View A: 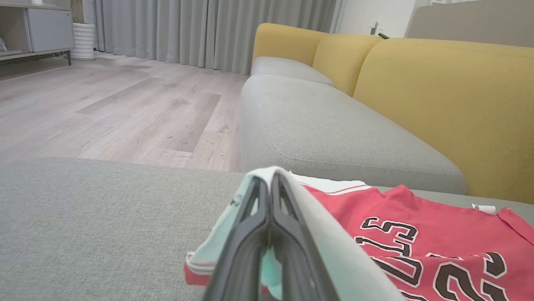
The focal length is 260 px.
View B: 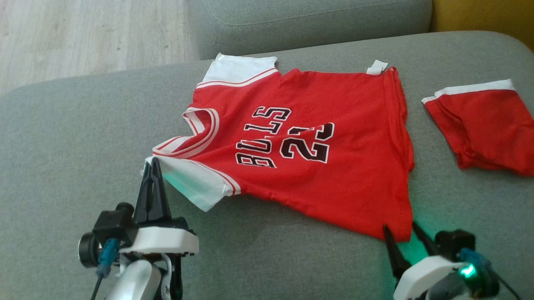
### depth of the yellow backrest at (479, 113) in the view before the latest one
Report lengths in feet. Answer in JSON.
{"estimate_ft": 2.3}

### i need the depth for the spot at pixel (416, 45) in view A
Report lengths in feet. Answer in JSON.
{"estimate_ft": 3.7}

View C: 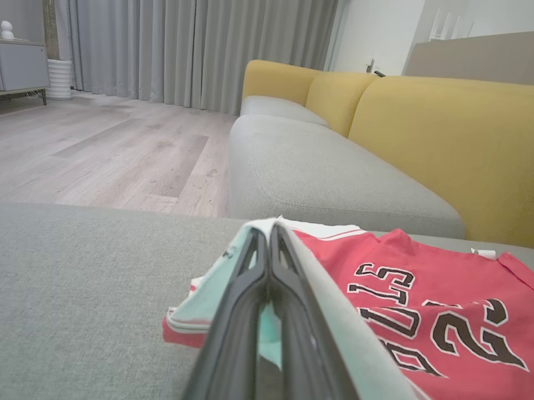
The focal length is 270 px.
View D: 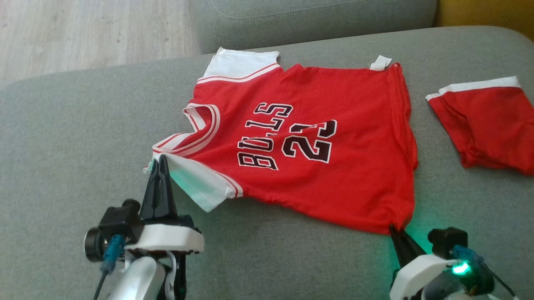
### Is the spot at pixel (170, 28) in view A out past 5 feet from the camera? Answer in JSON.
{"estimate": true}

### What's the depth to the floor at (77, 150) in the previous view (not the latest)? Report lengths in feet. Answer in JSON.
{"estimate_ft": 4.9}

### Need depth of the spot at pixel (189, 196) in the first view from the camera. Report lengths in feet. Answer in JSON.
{"estimate_ft": 1.0}

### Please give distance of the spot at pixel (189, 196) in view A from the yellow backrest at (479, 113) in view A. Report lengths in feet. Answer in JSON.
{"estimate_ft": 2.7}

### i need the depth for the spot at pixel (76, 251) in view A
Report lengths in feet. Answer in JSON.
{"estimate_ft": 0.7}

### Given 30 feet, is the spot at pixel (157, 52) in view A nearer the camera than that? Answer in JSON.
{"estimate": true}

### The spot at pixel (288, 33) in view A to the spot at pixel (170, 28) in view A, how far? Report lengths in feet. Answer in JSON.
{"estimate_ft": 5.3}

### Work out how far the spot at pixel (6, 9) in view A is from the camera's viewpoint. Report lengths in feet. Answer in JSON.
{"estimate_ft": 5.9}

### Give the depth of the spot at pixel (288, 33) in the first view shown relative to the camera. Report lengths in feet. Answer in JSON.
{"estimate_ft": 8.6}

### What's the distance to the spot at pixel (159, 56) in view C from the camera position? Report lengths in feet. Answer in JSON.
{"estimate_ft": 10.4}

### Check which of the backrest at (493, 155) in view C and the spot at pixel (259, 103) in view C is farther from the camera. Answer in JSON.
{"estimate": "spot at pixel (259, 103) in view C"}

